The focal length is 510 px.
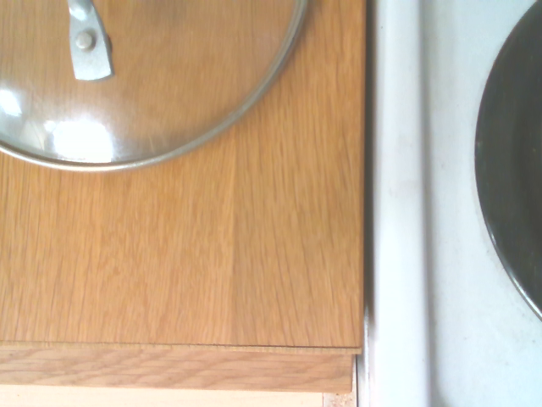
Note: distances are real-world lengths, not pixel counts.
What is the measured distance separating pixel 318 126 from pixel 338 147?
0.012 metres

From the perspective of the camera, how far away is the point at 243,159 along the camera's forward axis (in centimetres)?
20.4

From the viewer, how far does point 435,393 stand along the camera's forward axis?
0.654 ft

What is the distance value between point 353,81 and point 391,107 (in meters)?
0.018

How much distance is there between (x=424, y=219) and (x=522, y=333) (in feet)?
0.187

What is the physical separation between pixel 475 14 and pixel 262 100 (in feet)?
0.302

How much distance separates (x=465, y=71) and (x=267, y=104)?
8.0cm

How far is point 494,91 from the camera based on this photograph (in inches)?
7.92

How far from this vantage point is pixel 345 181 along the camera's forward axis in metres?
0.201

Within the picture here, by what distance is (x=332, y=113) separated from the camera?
204mm

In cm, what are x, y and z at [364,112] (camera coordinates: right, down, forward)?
(3.7, -3.5, 20.5)

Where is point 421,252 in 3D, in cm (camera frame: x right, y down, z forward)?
(5.8, 2.1, 20.1)

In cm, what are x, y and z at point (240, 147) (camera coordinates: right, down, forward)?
(-1.3, -2.1, 20.5)

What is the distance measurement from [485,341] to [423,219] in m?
0.052

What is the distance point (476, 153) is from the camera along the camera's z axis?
0.201 m

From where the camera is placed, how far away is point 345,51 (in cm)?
20.7

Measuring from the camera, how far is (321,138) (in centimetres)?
20.3

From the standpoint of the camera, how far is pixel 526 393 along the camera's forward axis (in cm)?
19.8
